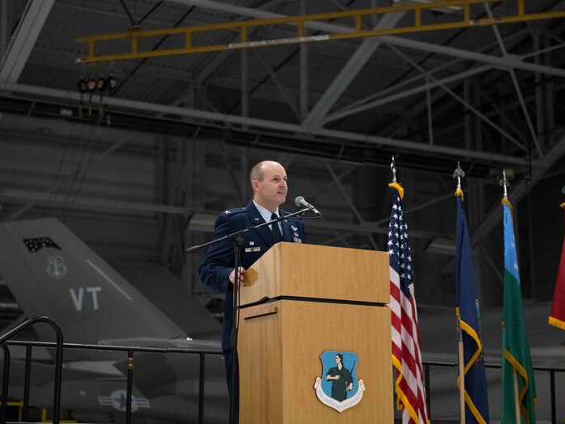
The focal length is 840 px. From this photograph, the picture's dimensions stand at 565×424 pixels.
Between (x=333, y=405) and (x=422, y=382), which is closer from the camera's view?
(x=333, y=405)

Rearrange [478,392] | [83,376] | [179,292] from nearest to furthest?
[478,392] < [83,376] < [179,292]

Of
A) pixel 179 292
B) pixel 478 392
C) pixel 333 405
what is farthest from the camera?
pixel 179 292

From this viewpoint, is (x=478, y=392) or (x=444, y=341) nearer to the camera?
(x=478, y=392)

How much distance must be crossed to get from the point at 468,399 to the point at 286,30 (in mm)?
11068

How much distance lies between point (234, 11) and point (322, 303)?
8.57 meters

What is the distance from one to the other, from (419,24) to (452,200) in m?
10.7

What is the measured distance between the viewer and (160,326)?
10973mm

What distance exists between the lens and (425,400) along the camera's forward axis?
268 inches

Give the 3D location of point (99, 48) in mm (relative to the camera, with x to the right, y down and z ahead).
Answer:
(-3404, -3033, 15577)

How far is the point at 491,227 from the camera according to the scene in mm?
18737

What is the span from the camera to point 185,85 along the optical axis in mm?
18344

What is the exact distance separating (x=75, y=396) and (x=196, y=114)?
18.4 ft

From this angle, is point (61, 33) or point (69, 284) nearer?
point (69, 284)

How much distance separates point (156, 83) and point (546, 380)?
11.3 meters

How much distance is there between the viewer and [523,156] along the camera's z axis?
20.1m

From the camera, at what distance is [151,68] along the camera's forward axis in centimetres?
1737

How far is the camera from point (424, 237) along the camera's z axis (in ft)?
63.7

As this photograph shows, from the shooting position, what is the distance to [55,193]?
18.1m

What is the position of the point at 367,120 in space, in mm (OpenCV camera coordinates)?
(2149, -2325, 21329)

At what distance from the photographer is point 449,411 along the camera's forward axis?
1044cm

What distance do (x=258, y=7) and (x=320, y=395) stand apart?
12.3m

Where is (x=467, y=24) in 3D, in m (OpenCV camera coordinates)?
(2.62, -2.64, 11.90)
